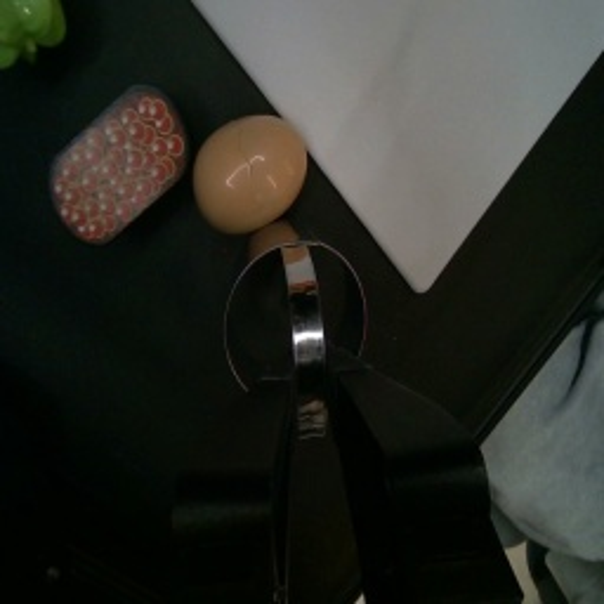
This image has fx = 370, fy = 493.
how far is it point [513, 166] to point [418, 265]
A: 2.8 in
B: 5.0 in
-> A
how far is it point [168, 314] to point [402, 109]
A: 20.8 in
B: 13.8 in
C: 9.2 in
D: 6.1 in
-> D
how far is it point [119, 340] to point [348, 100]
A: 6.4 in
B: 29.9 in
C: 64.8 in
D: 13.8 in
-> A
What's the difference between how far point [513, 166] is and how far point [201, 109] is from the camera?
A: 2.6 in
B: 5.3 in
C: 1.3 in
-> C
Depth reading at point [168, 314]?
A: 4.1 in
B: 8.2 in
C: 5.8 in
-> B
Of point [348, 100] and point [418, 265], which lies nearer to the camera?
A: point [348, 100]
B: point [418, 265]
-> A
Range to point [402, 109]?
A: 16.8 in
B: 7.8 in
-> B
